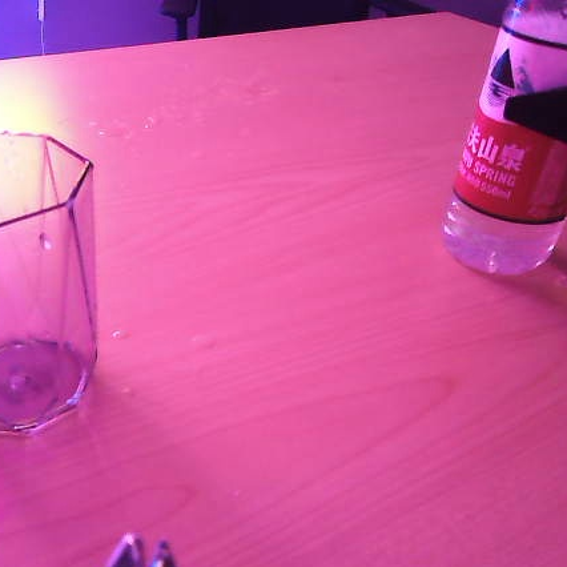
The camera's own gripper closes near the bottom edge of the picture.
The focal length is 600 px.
How much does the wrist need to advance for the fingertips to be even with the bottle?
1: 41.3 cm
2: 15.6 cm
3: 25.4 cm
4: 9.6 cm
-> 3
Sideways, where's the bottle compared to the fingertips?
1: right 17.2 cm
2: left 17.2 cm
-> 1
